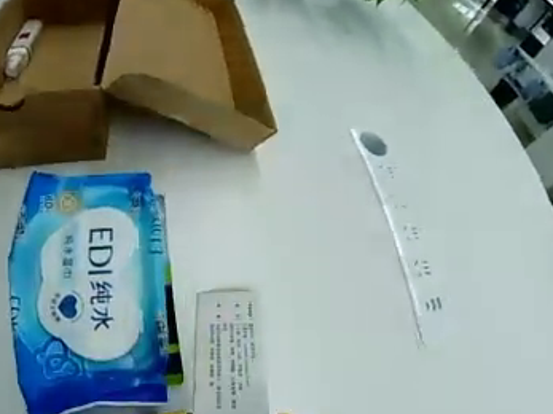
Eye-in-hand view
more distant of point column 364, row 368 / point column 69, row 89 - Point column 364, row 368
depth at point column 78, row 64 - 33.7 centimetres
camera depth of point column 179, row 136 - 32.6 centimetres
